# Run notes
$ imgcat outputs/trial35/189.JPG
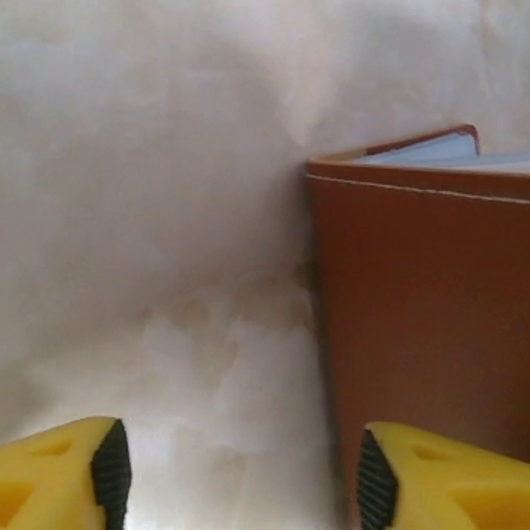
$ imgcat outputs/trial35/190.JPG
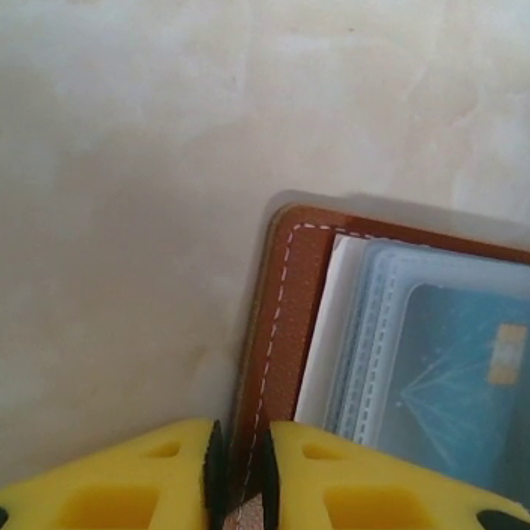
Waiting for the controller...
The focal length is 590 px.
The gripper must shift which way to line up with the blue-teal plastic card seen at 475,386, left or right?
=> Right
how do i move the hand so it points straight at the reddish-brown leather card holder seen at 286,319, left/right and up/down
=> 0.007 metres to the right / 0.019 metres up
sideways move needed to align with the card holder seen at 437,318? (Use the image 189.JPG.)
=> 0.033 metres to the right
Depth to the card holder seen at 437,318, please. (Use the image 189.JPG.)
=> 0.102 metres
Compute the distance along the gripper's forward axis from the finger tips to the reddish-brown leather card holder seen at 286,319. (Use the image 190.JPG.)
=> 0.008 metres
